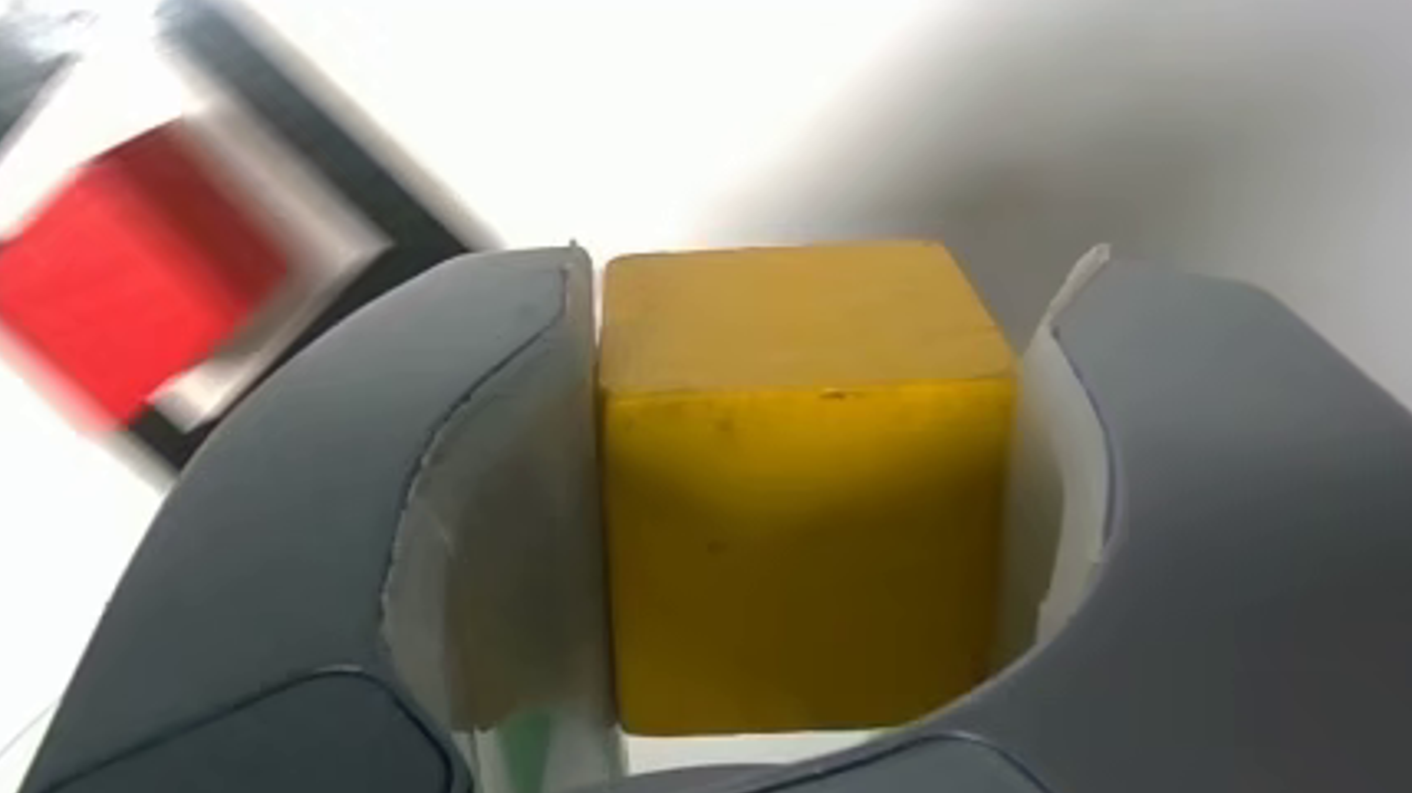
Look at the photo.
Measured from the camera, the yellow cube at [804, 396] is 104 millimetres away.
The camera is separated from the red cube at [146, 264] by 236 millimetres.
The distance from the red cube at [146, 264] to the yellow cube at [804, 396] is 167 millimetres.
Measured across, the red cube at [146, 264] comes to 52 millimetres.
